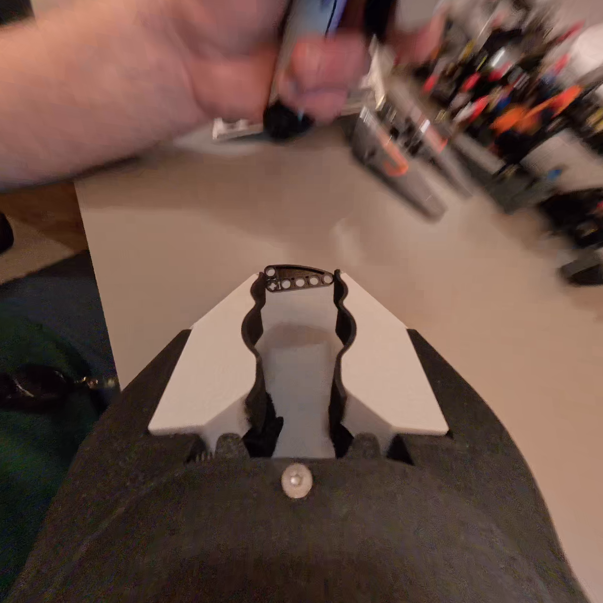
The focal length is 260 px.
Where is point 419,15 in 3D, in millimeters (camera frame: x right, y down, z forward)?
(50, -123, 111)

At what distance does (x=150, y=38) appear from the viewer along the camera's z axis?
0.156m

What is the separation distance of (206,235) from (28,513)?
194 mm

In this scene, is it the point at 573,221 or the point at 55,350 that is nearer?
the point at 573,221

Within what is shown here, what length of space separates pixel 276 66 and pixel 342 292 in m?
0.148

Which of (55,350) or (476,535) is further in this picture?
(55,350)

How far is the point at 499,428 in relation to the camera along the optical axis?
0.063 meters

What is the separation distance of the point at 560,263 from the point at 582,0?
0.294m

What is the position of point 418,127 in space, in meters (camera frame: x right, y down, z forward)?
(0.095, -0.142, 0.213)

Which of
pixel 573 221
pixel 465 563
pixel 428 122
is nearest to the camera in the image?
pixel 465 563

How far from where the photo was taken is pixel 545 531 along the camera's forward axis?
0.047 m

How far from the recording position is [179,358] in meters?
0.080

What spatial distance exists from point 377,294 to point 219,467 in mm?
167

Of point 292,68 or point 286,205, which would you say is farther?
point 286,205

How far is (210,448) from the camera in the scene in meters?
0.066

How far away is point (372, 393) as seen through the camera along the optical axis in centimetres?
7.1

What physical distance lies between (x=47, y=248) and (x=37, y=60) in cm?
114.8

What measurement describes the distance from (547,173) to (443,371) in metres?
0.182

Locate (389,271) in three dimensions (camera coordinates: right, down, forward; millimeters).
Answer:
(68, -23, 200)

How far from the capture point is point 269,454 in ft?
0.557

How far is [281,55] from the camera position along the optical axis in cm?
14.9

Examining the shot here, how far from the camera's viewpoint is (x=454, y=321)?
0.188 meters

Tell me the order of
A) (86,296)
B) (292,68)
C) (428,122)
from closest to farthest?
(292,68) → (428,122) → (86,296)
